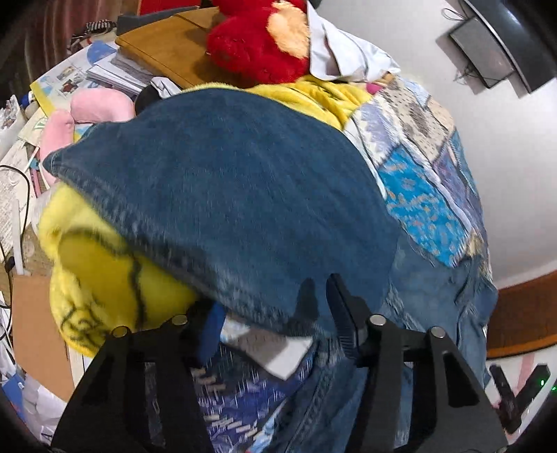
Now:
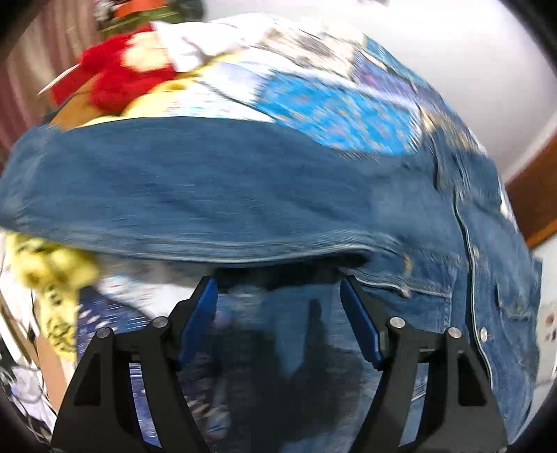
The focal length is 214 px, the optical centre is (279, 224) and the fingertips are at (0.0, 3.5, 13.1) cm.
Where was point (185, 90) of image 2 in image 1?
[341, 122]
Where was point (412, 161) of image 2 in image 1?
[455, 276]
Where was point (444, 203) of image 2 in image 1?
[455, 314]
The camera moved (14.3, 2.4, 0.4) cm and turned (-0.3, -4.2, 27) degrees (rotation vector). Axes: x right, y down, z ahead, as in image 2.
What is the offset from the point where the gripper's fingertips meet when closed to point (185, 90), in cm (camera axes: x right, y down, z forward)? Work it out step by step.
Match in image 1: (341, 122)
Lens distortion: too large to triangulate
Depth ≈ 20.7 cm
Right of the camera ≈ -11.5 cm
Down from the camera ≈ -16.4 cm
From the fingertips = (right, down, depth) - fingertips = (-11.5, -16.4, 20.7) - (0.0, 3.5, 13.1) = (-11.5, -19.9, 7.6) cm
Between the fingers? no
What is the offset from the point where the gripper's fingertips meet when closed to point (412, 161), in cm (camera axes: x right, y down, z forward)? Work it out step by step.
Match in image 1: (455, 276)
Lens distortion: too large to triangulate
Depth ≈ 23.8 cm
Right of the camera ≈ 18.0 cm
Down from the camera ≈ -8.4 cm
From the fingertips = (right, down, depth) - fingertips = (18.0, -8.4, 23.8) - (0.0, 3.5, 13.1) = (18.0, -11.9, 10.7) cm
Between the fingers? no
